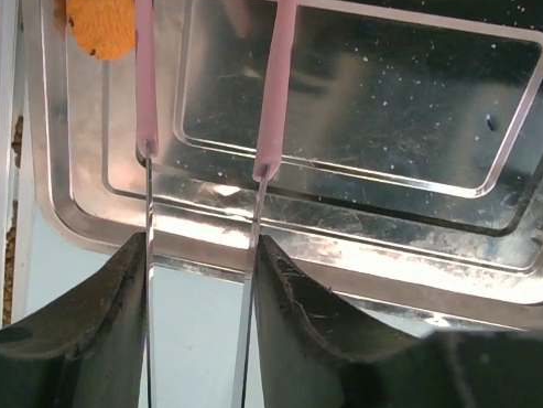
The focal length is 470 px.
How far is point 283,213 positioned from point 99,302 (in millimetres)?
212

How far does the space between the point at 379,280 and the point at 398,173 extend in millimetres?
75

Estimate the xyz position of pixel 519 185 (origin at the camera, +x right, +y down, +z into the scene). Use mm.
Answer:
(133, -10, 274)

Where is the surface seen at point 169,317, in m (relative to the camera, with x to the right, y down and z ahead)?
(-0.076, 0.083, 0.345)

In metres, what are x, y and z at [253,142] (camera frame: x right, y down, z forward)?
(-0.011, -0.035, 0.268)

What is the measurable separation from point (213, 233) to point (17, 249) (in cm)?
16.8

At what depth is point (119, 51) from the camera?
9.58 inches

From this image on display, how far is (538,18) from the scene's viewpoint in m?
0.23

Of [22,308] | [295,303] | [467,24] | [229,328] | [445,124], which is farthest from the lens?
[22,308]

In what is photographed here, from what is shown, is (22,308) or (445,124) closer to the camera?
(445,124)

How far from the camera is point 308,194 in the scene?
0.938 ft

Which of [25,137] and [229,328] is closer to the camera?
[25,137]

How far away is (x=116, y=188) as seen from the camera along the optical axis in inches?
11.58

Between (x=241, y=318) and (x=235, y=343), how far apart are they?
0.087 ft

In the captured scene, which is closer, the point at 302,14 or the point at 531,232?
the point at 302,14

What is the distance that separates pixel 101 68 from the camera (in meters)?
0.26

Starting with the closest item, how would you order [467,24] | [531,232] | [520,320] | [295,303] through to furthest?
[295,303]
[467,24]
[531,232]
[520,320]

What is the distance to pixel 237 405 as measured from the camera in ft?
1.26

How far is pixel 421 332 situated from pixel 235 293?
0.400ft

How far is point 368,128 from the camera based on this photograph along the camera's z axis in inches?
10.35

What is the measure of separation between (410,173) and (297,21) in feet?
0.34

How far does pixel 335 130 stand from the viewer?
0.27m

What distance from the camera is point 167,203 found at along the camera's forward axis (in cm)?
29.7
